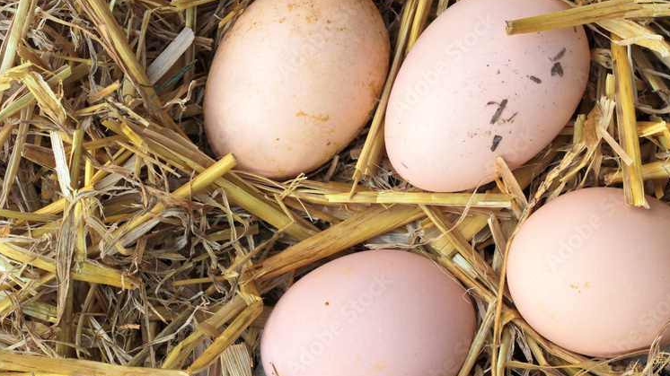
estimated depth of the egg at (368, 336): 20.1cm
the spot at (257, 57) depth value: 21.0cm
3D distance between the spot at (82, 126) and the egg at (368, 336): 9.5cm
